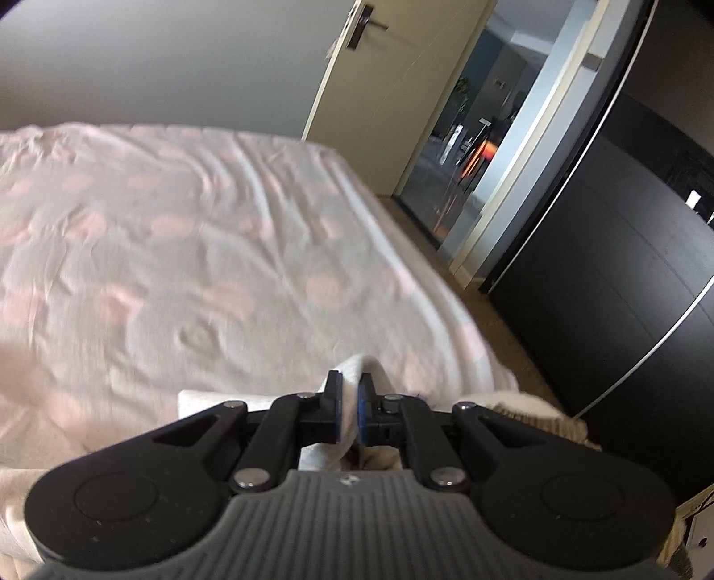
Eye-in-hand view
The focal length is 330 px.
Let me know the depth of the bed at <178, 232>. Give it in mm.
The bed at <178, 232> sits about 471 millimetres away.

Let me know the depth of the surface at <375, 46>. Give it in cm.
I'd estimate 127.7 centimetres.

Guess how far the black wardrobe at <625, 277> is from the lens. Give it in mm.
About 910 millimetres from the camera.

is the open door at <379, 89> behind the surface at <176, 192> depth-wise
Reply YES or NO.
YES.

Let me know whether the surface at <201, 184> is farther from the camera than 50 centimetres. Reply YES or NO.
YES.

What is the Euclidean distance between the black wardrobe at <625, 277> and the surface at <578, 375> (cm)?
That's roughly 43.6 centimetres.

